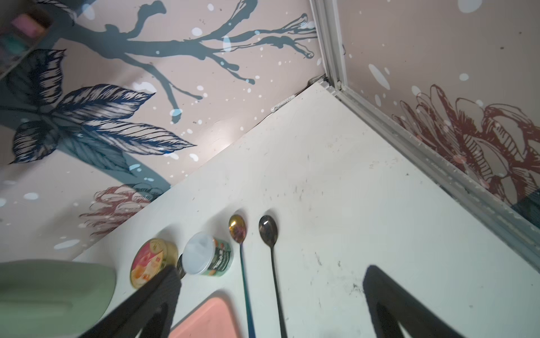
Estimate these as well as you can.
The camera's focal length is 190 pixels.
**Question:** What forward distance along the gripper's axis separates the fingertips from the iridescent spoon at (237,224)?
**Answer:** 23.5 cm.

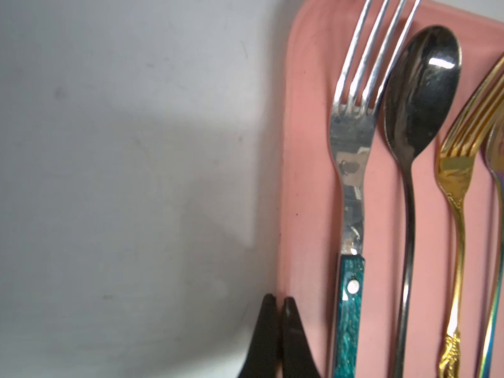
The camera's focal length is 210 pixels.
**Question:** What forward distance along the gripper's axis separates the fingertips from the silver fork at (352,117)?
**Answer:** 4.4 cm.

